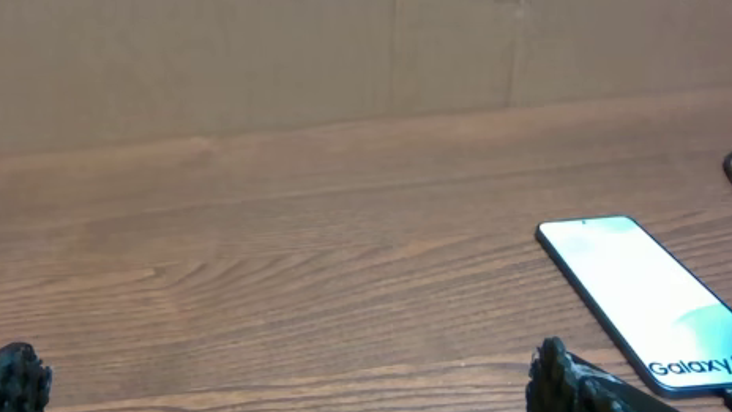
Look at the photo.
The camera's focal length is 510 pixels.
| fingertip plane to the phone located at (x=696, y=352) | 14.6 centimetres. |
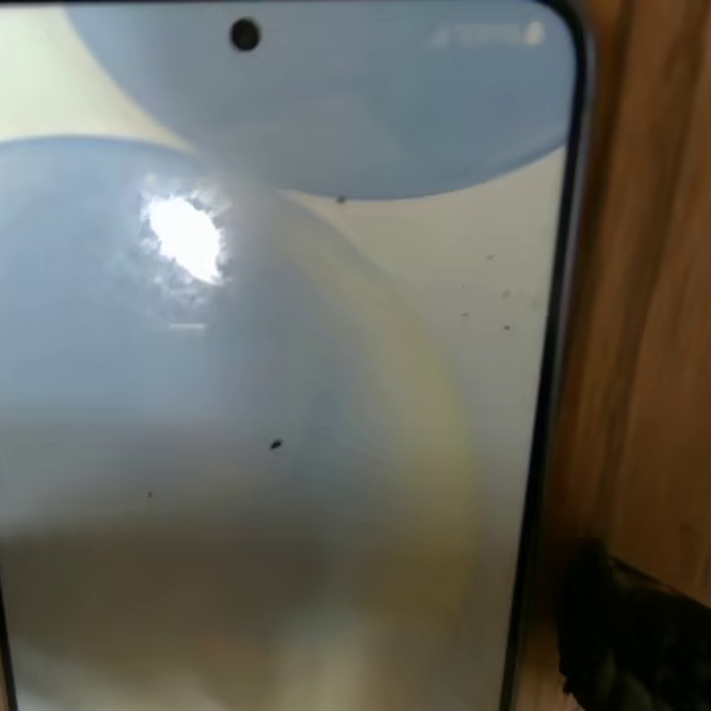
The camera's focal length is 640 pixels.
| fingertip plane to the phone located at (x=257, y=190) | 0.5 centimetres. |
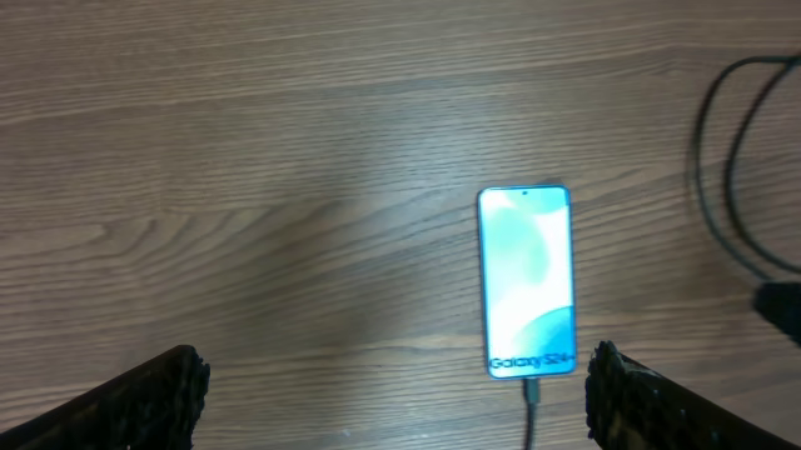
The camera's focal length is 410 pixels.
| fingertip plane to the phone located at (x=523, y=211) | 23.4 centimetres. |
